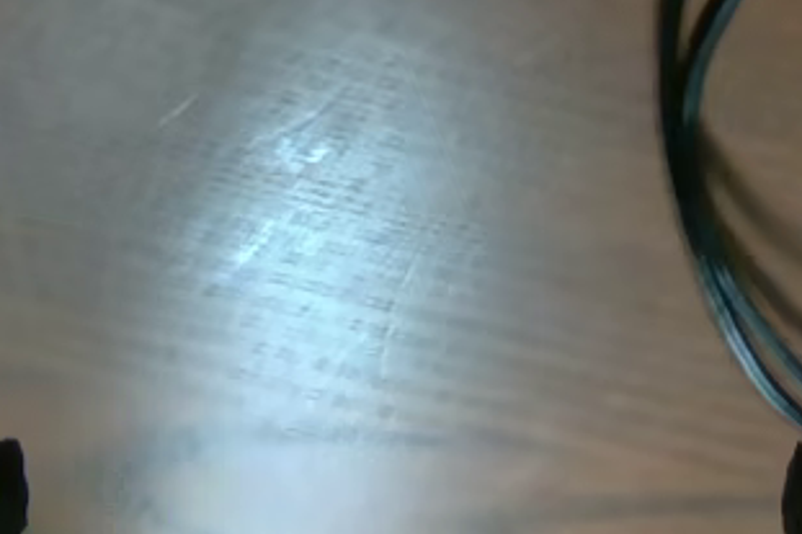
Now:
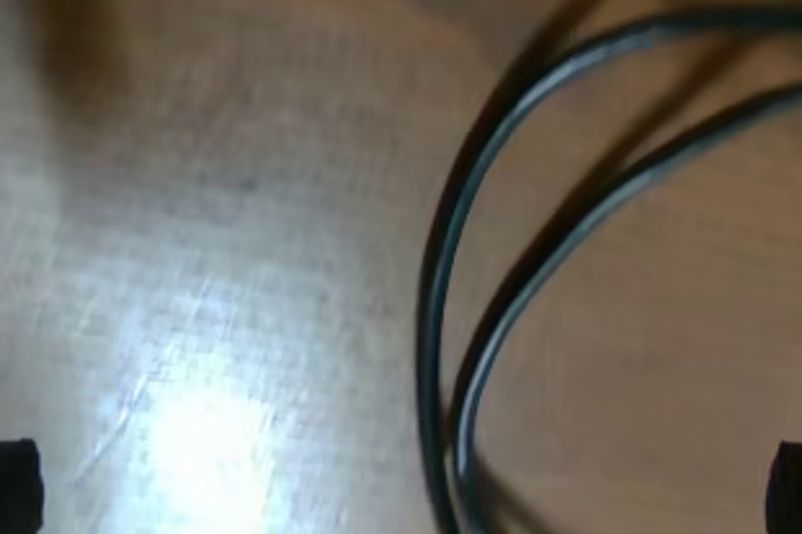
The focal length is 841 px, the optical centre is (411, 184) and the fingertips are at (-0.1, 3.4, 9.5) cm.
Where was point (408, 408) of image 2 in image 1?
[647, 58]
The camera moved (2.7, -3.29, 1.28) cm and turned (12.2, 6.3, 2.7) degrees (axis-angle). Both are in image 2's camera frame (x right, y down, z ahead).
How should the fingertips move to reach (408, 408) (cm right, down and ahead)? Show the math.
Match in image 1: (647, 58)
Lens distortion: small
Corrected for the turn = (647, 58) rotated by (-12.2, -6.3, -2.7) degrees = (546, 231)
Shift in y = 231 - 408 = -177 px
Pixels from centre = 231 - 184 = 47 px
Depth = (focal length · move down - pixels from centre · move ahead) / shift = (841 · (-3.29) - 47 · 1.28) / (-177) = (-2766.89 - 60.16) / (-177) = -2827.05 / (-177) = 16.0 cm
Right of the camera = (x - centre x) · depth / focal length = (408 - 411) · 16.0 / 841 = -0.1 cm
Down from the camera = (y - centre y) · depth / focal length = (408 - 184) · 16.0 / 841 = 4.3 cm
From the fingertips = (right, down, depth) - fingertips = (-0.1, 4.3, 16.0) - (-0.1, 3.4, 9.5) = (0.0, 0.9, 6.5) cm
Between the fingers? no
